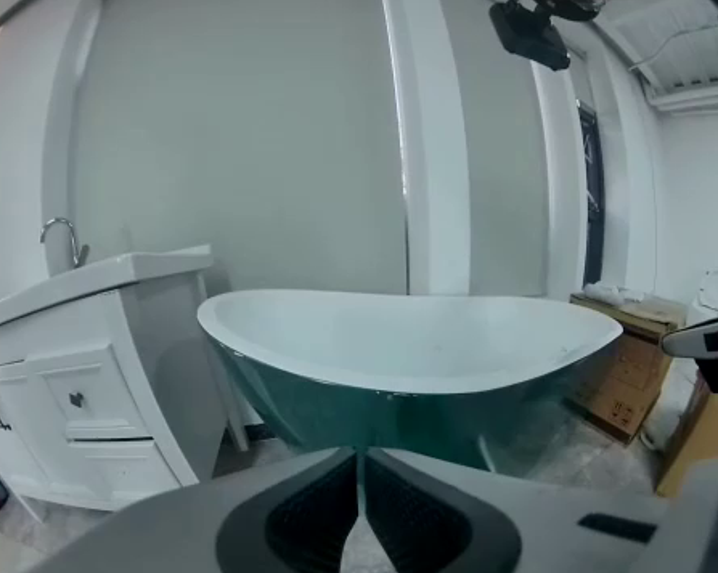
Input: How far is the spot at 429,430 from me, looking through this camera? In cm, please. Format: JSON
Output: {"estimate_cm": 21.3}
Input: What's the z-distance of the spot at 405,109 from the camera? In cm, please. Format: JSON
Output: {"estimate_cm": 99.7}
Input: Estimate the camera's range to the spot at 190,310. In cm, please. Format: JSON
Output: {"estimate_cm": 66.9}
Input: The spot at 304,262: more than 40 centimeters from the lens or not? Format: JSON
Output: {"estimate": true}
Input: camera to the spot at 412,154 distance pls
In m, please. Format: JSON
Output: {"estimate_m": 1.014}
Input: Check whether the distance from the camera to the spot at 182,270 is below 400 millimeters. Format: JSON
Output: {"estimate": false}
